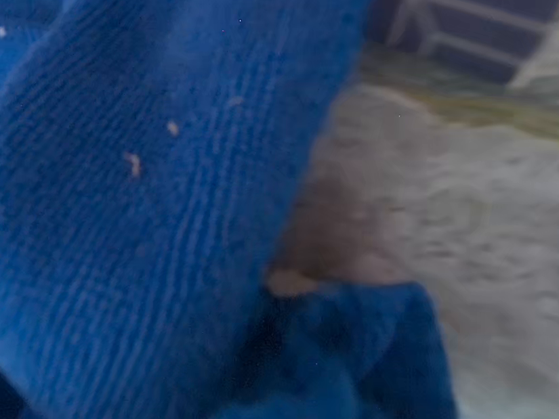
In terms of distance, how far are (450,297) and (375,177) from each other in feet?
0.082

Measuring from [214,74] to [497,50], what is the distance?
0.152 feet

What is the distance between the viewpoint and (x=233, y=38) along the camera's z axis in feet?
0.207

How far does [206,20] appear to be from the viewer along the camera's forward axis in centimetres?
6.4

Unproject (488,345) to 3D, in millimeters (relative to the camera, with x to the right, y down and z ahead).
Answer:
(37, 22, 100)

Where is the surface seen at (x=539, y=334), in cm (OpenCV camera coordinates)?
(4.4, 1.9, 9.6)

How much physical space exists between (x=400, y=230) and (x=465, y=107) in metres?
0.025

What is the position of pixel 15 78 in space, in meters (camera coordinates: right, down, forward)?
(-0.038, -0.017, 0.058)

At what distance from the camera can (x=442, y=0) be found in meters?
0.077

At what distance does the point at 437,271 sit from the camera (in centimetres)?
9.7

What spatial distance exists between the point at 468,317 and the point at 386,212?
0.075 ft

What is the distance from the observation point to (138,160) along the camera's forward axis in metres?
0.062

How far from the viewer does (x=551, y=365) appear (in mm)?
98

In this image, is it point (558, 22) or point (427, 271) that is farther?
point (427, 271)

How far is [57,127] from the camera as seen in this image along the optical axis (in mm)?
59

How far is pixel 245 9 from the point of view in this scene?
0.064 metres

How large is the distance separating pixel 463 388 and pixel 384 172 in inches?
1.68

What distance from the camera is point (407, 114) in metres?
0.088
